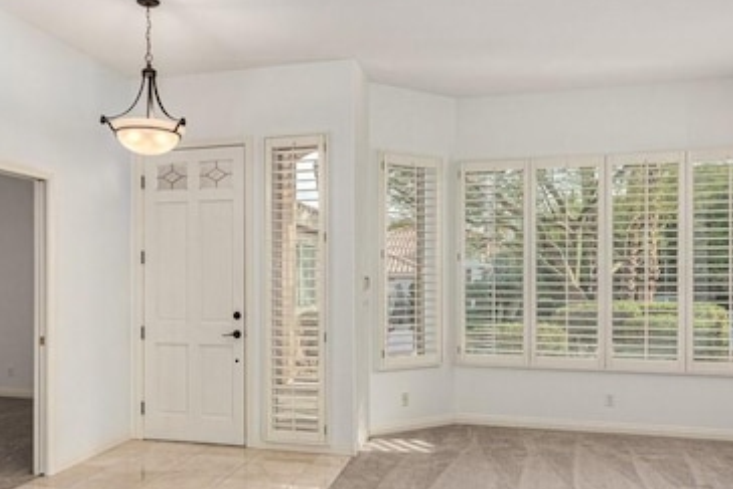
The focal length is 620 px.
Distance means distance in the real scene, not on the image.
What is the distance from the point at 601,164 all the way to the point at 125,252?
4.34 meters

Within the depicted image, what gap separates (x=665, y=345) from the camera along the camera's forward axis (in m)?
5.73

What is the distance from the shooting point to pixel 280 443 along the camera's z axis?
16.6 ft

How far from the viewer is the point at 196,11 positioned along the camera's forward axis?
4.03m

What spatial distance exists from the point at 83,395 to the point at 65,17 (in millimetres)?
2769

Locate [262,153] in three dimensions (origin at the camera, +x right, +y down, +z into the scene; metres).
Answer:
(-0.87, -0.75, 5.17)

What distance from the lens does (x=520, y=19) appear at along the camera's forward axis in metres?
4.35

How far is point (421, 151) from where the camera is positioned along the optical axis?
5.98m

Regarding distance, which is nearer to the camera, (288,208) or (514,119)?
(288,208)

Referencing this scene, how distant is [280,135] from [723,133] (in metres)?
3.84

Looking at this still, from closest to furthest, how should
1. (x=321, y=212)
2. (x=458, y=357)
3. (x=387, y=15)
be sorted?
(x=387, y=15)
(x=321, y=212)
(x=458, y=357)

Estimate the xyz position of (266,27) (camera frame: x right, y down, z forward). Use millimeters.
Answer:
(-700, -1493, 4335)

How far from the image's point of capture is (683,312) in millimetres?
5721

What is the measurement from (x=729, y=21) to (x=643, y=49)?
0.60m

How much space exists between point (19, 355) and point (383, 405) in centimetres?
458

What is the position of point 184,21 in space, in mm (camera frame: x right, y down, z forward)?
(-1238, -1501, 4191)

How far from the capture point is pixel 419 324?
5.84 meters

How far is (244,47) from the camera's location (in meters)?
4.71

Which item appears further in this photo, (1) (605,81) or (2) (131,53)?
(1) (605,81)

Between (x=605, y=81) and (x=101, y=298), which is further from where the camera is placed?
(x=605, y=81)

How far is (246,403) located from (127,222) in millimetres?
1881

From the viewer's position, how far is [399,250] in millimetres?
5777

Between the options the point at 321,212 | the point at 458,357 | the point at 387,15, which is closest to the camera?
the point at 387,15
